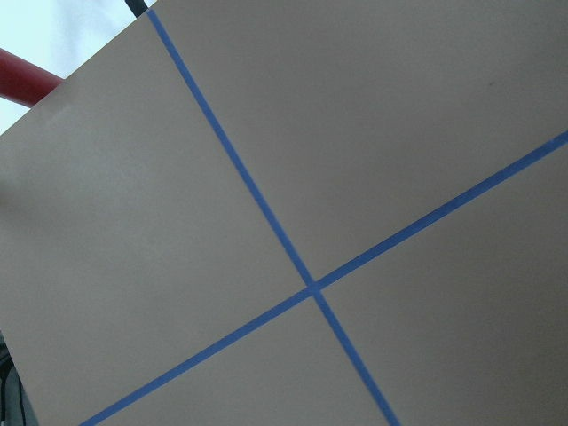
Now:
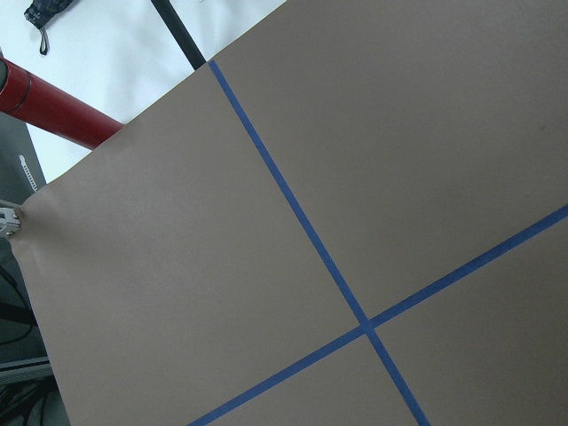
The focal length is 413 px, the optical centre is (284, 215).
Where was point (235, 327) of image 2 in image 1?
[183, 292]
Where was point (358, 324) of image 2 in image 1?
[304, 286]
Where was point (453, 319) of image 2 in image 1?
[398, 278]
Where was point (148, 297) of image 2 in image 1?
[94, 264]
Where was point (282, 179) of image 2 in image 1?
[228, 138]
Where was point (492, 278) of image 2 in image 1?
[437, 236]
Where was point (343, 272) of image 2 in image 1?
[290, 234]
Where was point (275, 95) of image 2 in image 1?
[219, 46]
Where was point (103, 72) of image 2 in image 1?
[43, 23]
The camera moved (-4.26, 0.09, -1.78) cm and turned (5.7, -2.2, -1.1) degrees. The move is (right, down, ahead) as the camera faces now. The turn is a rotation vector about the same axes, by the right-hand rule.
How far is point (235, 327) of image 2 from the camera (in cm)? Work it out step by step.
Same point in image 1: (183, 292)
Lens distortion: small
With the camera's turn undone = (183, 292) rotated by (-5.7, 2.2, 1.1) degrees = (196, 333)
Disparity in x = 196 - 235 = -39 px
Pixels from centre = 196 - 284 = -88 px
Depth = (focal length * move right - pixels from centre * move ahead) / disparity = (413 * (-4.26) - (-88) * (-1.78)) / (-39) = (-1759.38 - 156.64) / (-39) = -1916.02 / (-39) = 49.1 cm
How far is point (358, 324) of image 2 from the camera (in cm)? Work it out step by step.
Same point in image 1: (304, 286)
Lens distortion: small
With the camera's turn undone = (304, 286) rotated by (-5.7, 2.2, 1.1) degrees = (319, 330)
Disparity in x = 319 - 358 = -39 px
Pixels from centre = 319 - 284 = 35 px
Depth = (focal length * move right - pixels from centre * move ahead) / disparity = (413 * (-4.26) - 35 * (-1.78)) / (-39) = (-1759.38 - (-62.3)) / (-39) = -1697.08 / (-39) = 43.5 cm
